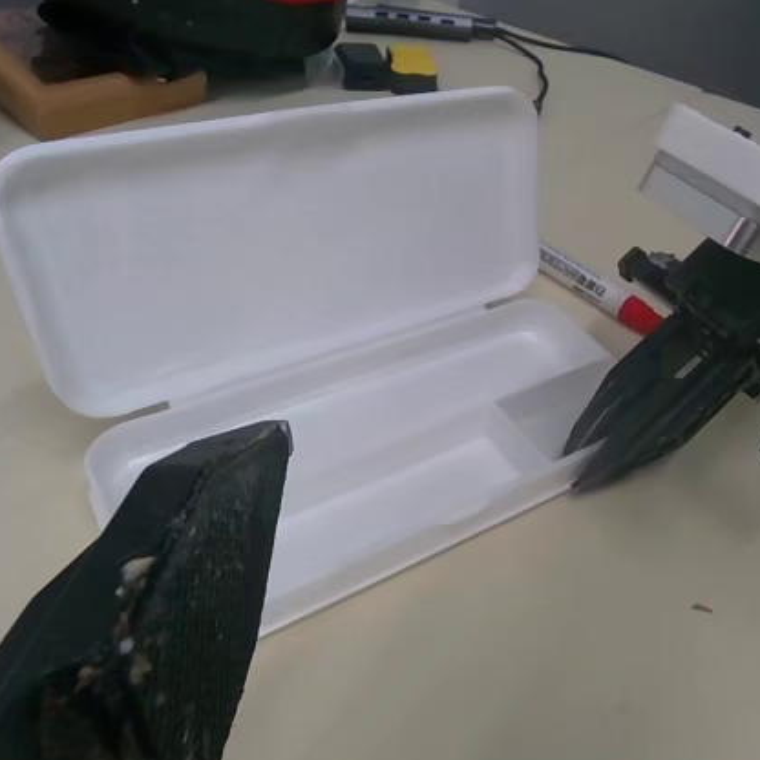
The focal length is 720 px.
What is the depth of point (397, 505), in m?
0.253
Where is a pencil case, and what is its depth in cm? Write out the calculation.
Position in the image: (315, 415)
Endpoints: (77, 411), (536, 269)
Size in the image = √((536 − 77)² + (411 − 269)²) = 480 px
True size ≈ 20.3 cm
Distance = focal length × true size ÷ size in the image = 720 × 20.3 ÷ 480 = 30.4 cm
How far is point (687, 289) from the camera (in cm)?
23.9
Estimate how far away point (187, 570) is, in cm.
6.6
